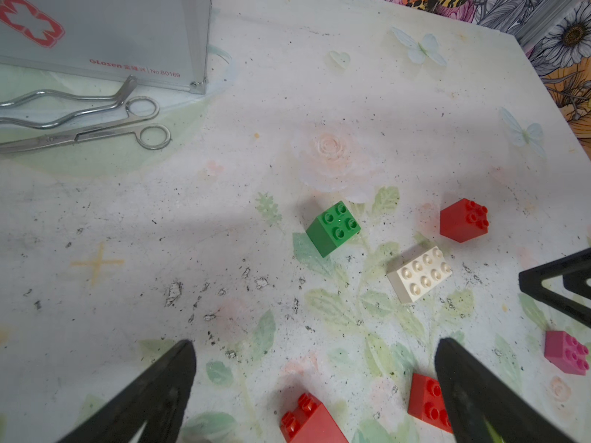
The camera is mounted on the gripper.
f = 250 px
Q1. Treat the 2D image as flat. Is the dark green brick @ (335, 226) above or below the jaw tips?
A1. Above

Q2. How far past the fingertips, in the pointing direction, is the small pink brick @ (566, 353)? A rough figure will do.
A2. 118mm

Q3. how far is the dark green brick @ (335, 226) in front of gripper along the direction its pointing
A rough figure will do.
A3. 132mm

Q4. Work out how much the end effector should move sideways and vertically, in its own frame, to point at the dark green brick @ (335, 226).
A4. Right by 15mm, then down by 22mm

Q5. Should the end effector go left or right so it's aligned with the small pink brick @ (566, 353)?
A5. Right

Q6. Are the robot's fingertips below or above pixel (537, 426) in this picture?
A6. Above

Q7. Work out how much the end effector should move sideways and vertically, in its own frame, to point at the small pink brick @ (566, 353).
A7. Right by 275mm, then down by 165mm

